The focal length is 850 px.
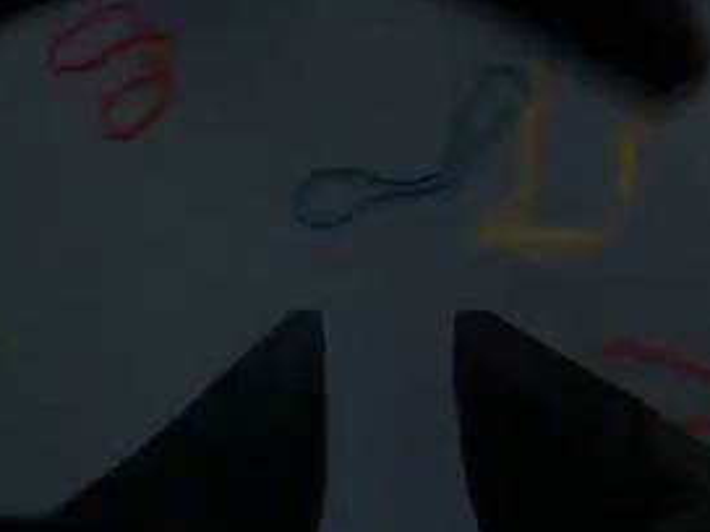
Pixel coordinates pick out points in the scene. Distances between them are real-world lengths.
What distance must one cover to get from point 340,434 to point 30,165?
0.731 feet

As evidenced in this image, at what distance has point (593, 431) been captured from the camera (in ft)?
0.244

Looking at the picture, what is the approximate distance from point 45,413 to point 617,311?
25.1 centimetres

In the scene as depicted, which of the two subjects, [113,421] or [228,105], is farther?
[228,105]

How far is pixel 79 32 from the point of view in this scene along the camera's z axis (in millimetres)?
487

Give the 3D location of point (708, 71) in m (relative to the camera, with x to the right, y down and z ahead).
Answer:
(0.182, -0.101, 0.438)

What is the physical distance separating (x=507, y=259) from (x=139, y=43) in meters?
0.247

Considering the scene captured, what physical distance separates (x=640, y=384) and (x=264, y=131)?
0.218 m

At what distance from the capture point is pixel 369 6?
480mm

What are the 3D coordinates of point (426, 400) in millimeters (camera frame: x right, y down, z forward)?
(29, 55, 358)

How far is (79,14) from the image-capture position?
0.495 meters

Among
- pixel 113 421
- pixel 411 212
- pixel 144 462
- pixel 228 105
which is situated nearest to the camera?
pixel 144 462

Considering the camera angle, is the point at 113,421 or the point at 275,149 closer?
the point at 113,421

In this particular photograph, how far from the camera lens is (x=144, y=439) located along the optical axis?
35.8cm

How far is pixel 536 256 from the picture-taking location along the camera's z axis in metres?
0.389

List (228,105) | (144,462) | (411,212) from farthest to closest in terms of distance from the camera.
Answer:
(228,105)
(411,212)
(144,462)

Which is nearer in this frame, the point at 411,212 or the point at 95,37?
the point at 411,212

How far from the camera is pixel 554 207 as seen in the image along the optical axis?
403mm

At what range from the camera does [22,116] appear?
1.499ft

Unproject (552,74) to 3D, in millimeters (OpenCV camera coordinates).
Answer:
(103, -101, 445)

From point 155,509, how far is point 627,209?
0.369 m

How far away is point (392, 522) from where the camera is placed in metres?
0.334

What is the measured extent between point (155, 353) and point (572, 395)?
0.316 meters
